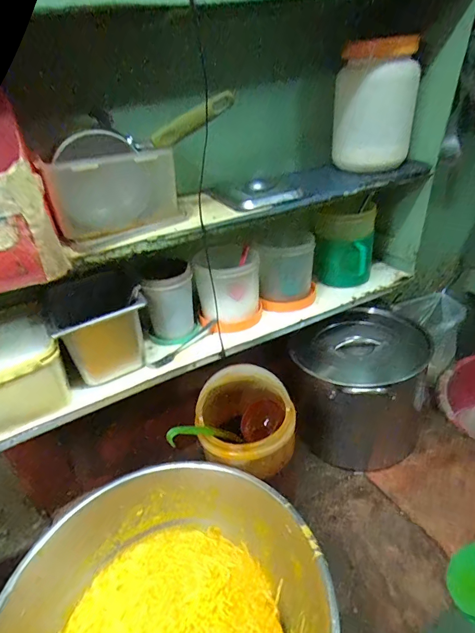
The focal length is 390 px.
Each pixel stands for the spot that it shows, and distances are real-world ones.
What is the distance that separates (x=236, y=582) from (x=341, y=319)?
1.965ft

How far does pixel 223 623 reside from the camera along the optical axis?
583 millimetres

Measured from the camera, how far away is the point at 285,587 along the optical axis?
61.8cm

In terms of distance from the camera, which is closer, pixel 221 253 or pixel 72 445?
pixel 221 253

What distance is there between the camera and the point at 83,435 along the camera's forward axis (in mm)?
884

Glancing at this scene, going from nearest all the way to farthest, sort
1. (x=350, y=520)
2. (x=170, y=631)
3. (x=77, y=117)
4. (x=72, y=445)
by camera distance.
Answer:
(x=170, y=631)
(x=77, y=117)
(x=350, y=520)
(x=72, y=445)

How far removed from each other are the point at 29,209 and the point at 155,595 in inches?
23.79

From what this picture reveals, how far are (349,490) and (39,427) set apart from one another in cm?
62.8

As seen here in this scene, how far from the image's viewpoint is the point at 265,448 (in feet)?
2.258

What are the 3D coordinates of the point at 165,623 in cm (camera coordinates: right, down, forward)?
(-10.9, 46.3, 59.0)

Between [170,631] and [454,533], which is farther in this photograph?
[454,533]

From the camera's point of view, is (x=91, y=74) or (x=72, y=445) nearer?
(x=91, y=74)

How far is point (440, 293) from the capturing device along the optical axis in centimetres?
117.8

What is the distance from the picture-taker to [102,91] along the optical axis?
62.7 centimetres

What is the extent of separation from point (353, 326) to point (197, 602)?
638 millimetres

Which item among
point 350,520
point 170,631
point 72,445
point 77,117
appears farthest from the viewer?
point 72,445

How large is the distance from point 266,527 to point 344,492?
0.794 feet

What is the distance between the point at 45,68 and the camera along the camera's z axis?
620mm

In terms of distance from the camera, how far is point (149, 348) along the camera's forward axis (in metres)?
0.792

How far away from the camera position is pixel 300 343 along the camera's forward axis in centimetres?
87.2

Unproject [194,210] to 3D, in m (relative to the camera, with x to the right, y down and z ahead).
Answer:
(-0.077, -0.188, 0.690)

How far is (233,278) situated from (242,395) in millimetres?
244

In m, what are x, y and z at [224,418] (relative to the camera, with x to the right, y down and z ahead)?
(-0.028, 0.216, 0.829)
